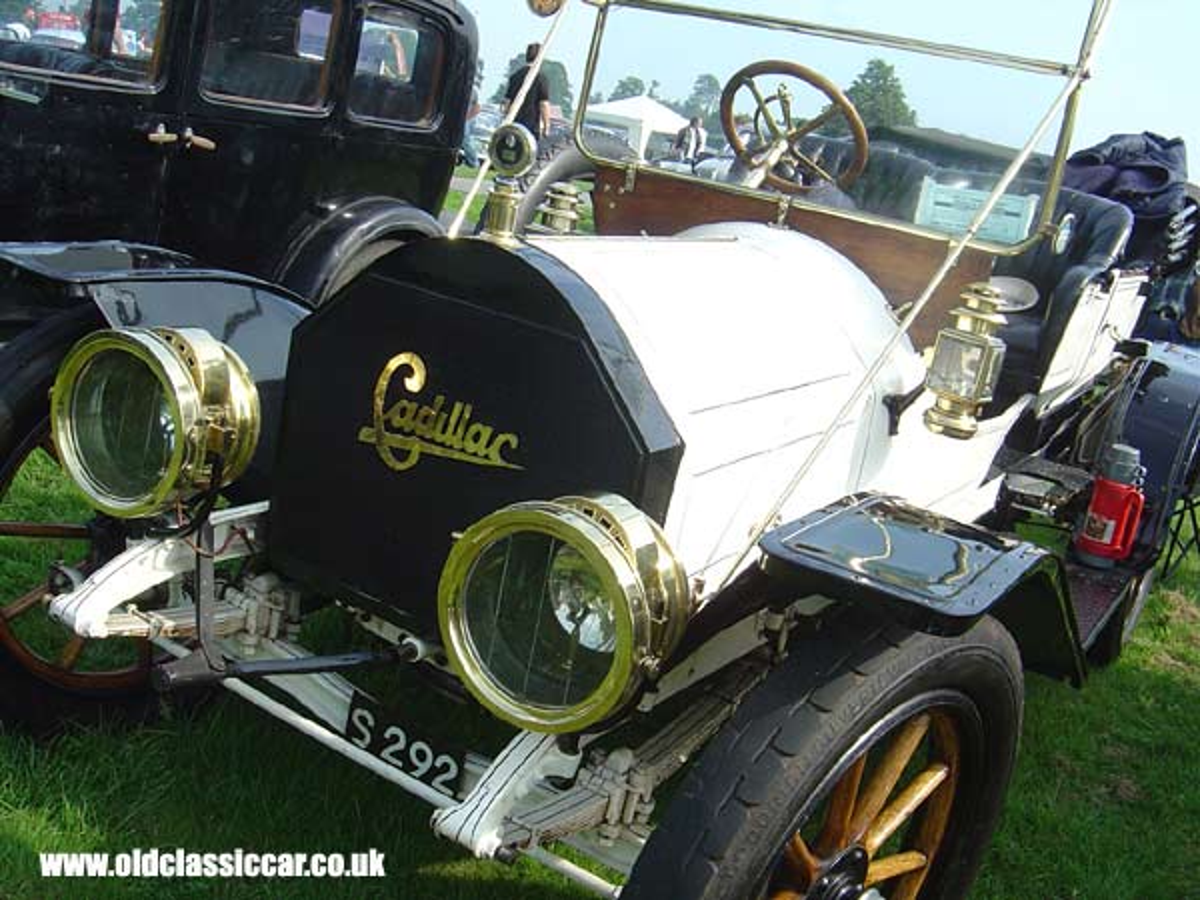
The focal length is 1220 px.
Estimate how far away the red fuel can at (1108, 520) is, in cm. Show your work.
Endpoints: (1121, 482), (1093, 562)
Real size ≈ 22.8 cm
Size in pixels = √((1121 − 1093)² + (562 − 482)²) = 85 px
Distance = focal length × real size / size in pixels = 1220 × 22.8 / 85 = 327.2 cm
